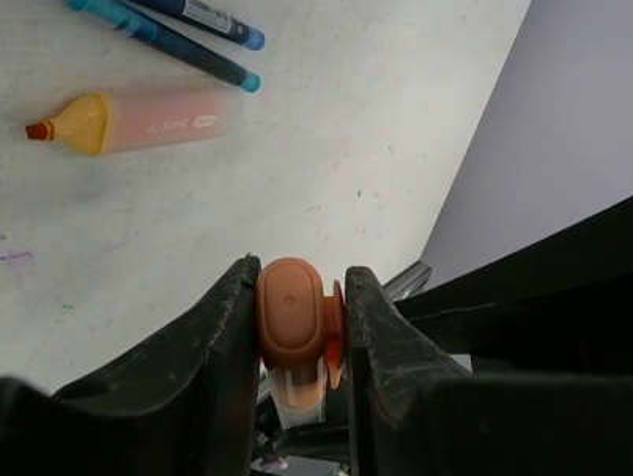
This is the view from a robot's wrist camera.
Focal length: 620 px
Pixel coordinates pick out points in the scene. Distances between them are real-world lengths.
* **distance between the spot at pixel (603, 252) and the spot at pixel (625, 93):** 23.0 inches
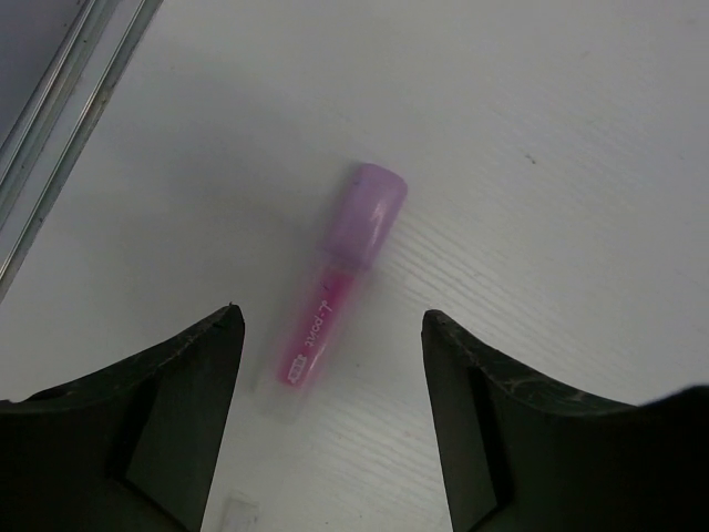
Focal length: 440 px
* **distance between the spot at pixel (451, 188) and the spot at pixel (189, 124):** 4.6 inches
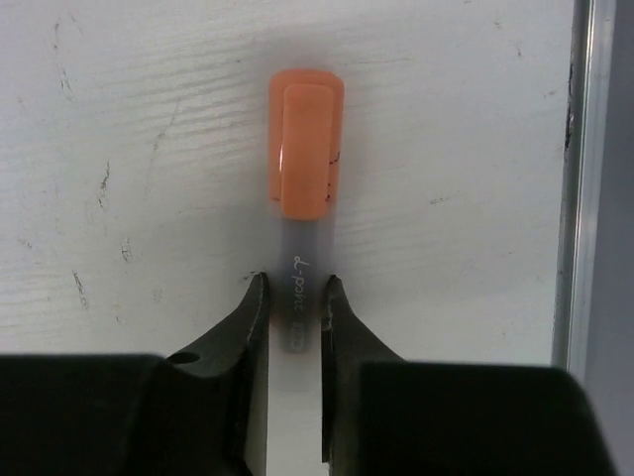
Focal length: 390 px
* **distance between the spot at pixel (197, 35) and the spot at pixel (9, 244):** 3.9 inches
